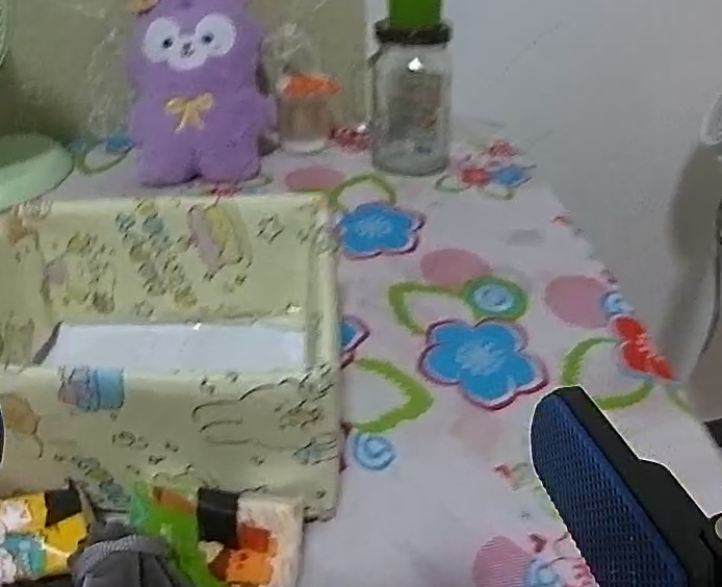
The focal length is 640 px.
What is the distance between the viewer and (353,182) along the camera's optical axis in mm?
588

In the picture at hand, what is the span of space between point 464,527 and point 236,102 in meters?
0.433

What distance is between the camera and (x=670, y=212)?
83.0cm

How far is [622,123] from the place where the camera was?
0.746 m

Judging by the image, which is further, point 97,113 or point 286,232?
point 97,113

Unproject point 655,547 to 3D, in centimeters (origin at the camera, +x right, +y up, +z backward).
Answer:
(4.0, -3.4, -7.4)

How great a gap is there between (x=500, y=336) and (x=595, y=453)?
32.3 cm

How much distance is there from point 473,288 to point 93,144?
472mm

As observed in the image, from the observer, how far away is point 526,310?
1.423 feet

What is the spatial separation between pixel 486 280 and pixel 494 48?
34.7 centimetres

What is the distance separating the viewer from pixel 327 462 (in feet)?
0.882

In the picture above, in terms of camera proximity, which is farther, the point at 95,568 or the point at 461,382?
the point at 461,382

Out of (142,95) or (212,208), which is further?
(142,95)

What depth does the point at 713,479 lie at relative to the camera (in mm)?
307

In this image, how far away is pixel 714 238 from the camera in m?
0.865

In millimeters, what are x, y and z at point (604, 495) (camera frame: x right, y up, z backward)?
(37, -31, -88)

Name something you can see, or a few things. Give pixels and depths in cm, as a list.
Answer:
- yellow cartoon pouch (5, 549): 22.7 cm
- green lid (415, 1): 51.9 cm
- pale green fabric box (146, 329): 38.8 cm
- purple plush toy (197, 78): 55.4 cm

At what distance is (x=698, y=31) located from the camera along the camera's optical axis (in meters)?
0.684
